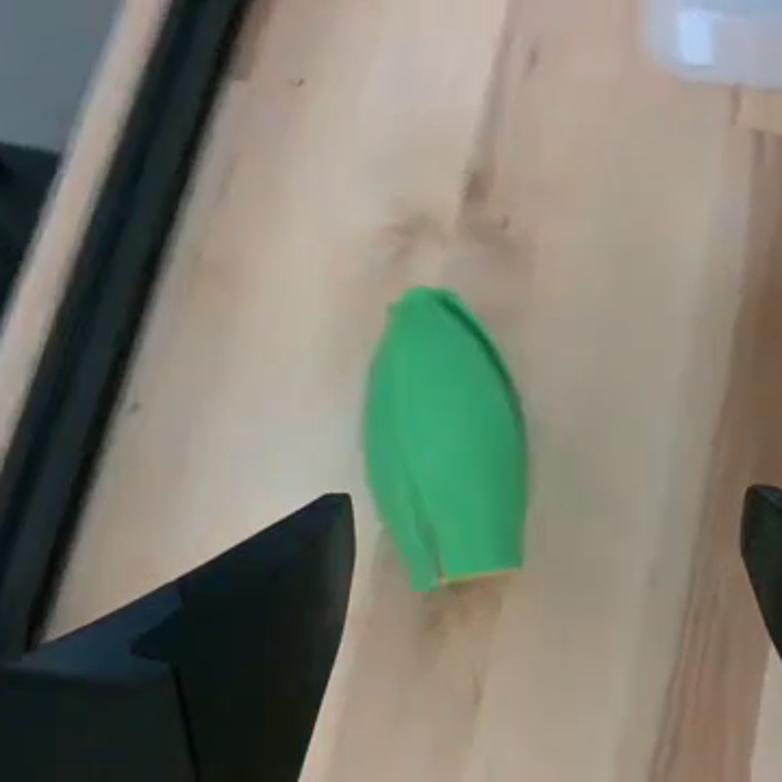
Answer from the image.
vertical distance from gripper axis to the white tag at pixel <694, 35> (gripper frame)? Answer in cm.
up by 9.5cm
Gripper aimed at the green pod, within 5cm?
yes
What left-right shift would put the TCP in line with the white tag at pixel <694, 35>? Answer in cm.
right by 7.2cm
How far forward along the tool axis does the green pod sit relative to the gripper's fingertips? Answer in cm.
about 9.0cm
